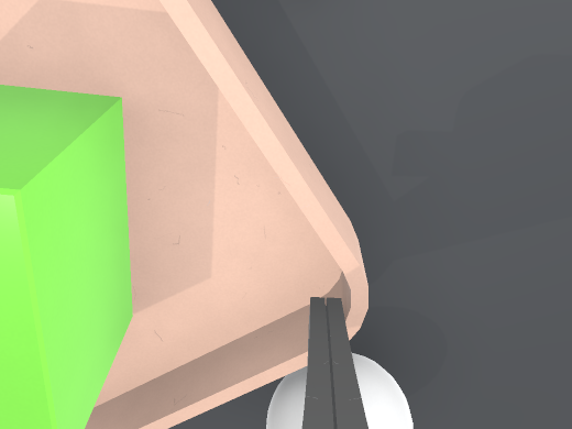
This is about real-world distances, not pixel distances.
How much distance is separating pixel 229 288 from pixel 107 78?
0.078m

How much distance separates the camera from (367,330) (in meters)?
0.187

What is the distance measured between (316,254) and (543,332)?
94 mm

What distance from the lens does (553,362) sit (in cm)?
19.4

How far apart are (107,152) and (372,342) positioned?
116mm

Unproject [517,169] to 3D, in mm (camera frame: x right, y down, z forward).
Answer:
(73, -14, 154)

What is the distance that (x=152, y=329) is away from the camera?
0.601 ft

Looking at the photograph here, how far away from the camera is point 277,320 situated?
7.08 inches

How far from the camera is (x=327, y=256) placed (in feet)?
0.549

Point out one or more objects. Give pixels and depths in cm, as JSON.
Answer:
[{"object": "ball", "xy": [377, 407], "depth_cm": 15.6}, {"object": "tray", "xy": [183, 165], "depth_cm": 15.2}, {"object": "box", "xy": [35, 266], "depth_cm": 9.9}]

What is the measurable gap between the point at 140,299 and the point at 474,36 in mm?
135

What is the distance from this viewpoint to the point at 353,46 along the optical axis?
13.7cm

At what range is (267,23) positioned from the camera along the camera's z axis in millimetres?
135

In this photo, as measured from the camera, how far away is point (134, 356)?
0.622 ft

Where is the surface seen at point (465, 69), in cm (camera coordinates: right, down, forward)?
(5.1, -4.1, 14.0)
